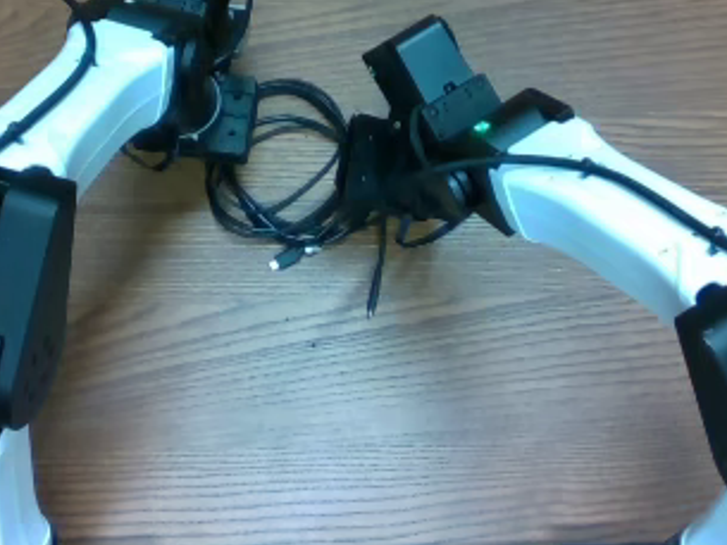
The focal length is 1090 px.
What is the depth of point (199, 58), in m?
0.698
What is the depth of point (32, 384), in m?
0.517
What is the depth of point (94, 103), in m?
0.579
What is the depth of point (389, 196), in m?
0.806
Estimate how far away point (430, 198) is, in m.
0.774
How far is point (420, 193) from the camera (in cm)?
76.8
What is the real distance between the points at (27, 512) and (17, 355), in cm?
21.1
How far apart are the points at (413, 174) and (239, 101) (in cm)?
16.1
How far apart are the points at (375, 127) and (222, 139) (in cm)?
12.1
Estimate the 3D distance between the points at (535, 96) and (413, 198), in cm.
15.0
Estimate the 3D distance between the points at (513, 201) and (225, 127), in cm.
29.4
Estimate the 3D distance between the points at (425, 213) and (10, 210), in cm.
40.4
